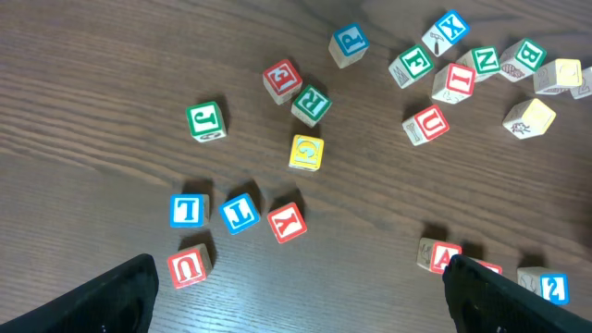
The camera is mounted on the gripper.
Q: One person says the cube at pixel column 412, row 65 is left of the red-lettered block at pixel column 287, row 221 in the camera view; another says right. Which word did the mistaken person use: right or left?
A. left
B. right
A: A
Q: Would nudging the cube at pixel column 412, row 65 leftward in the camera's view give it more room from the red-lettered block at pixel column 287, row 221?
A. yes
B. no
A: B
